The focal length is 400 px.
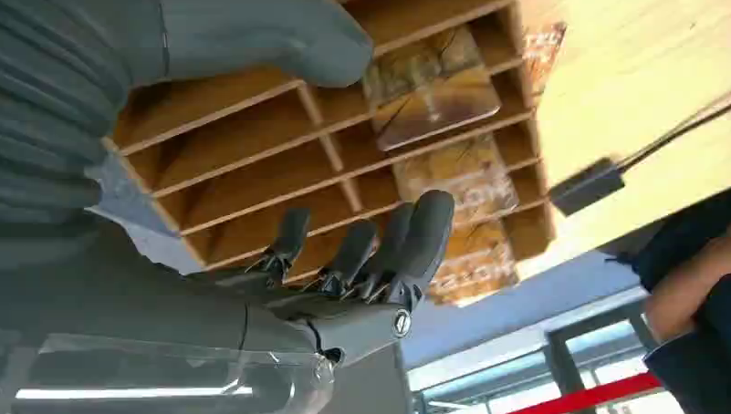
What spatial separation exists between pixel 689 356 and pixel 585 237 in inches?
12.63

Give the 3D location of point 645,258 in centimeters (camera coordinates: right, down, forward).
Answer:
(51.9, 9.6, 71.8)

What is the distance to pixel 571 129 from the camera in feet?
1.142

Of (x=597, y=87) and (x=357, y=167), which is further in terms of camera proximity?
(x=597, y=87)

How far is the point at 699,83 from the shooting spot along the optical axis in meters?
0.332

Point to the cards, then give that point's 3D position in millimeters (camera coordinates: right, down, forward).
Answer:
(429,90), at (29, -53, 180)

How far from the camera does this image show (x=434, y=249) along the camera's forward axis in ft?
0.454

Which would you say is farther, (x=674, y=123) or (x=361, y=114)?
(x=674, y=123)

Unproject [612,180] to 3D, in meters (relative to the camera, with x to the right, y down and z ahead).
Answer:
(0.250, -0.027, 0.395)

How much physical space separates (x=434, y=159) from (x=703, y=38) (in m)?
0.262

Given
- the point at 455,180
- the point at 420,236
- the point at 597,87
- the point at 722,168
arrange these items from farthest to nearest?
1. the point at 722,168
2. the point at 597,87
3. the point at 455,180
4. the point at 420,236

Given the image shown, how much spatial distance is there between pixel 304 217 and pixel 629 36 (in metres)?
0.271

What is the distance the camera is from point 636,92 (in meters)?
0.327

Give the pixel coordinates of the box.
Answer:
(256,163)

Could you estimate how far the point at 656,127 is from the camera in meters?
0.366

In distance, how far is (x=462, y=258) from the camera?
0.214m

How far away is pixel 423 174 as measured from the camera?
198mm

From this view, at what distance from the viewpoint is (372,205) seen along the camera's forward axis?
208 millimetres

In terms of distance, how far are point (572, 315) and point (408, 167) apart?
127.72 inches
